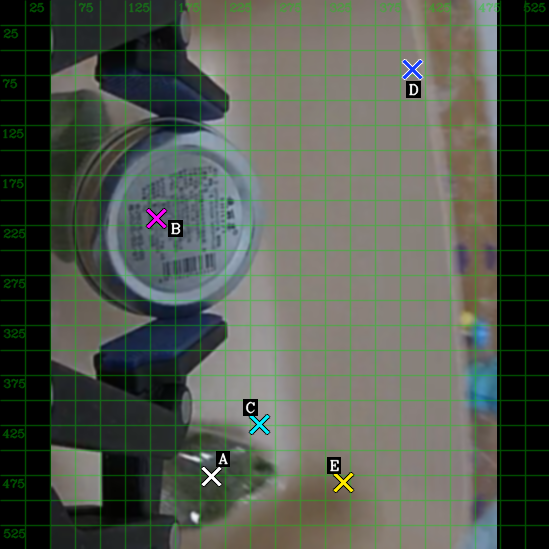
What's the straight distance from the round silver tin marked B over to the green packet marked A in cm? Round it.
19 centimeters
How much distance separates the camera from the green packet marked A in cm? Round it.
28 centimeters
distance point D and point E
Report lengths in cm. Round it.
21 centimeters
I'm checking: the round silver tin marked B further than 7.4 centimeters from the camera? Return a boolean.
true
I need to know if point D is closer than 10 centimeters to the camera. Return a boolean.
false
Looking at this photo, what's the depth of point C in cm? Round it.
32 centimeters
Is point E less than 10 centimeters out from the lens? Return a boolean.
false
